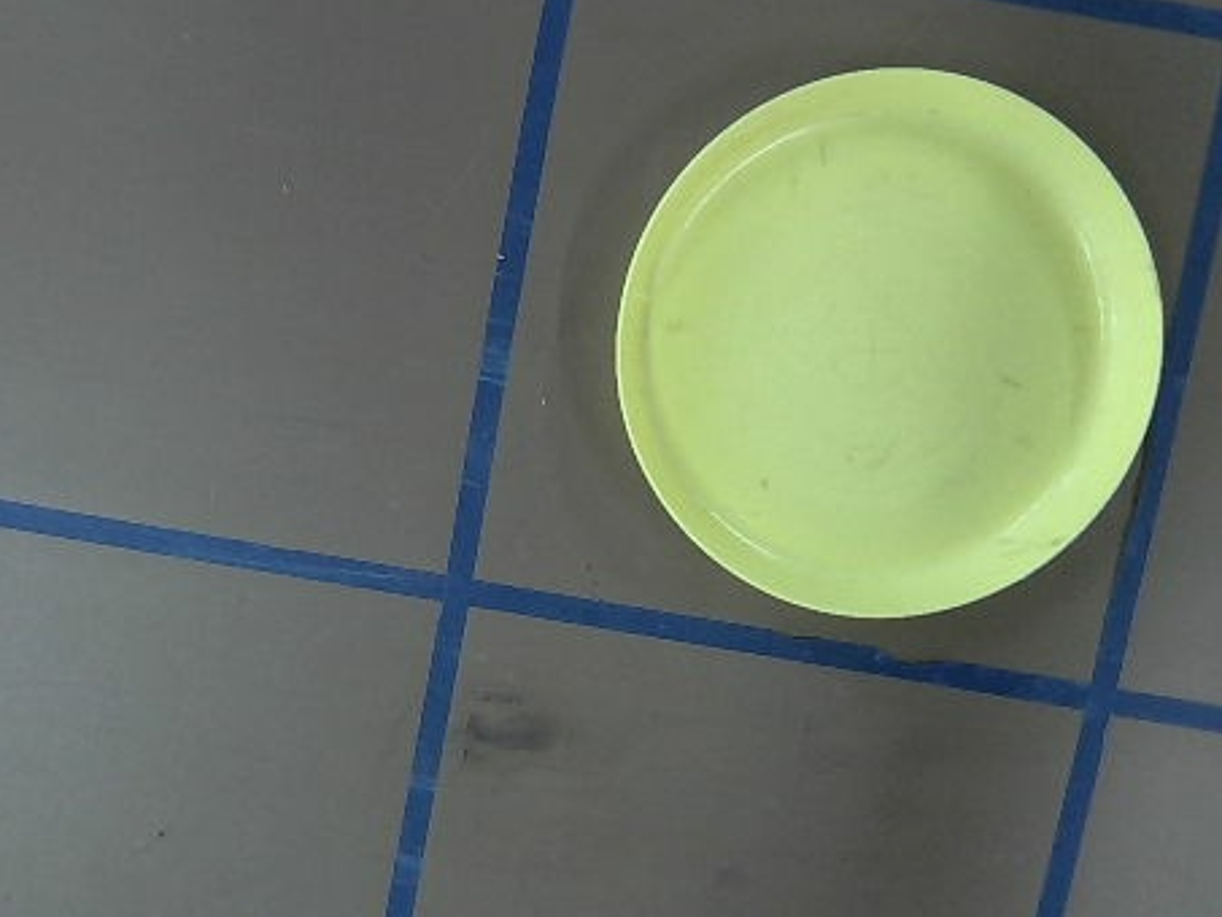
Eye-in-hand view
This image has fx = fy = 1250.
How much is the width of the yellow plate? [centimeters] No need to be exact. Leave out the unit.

18

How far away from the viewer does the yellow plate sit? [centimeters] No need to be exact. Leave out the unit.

43

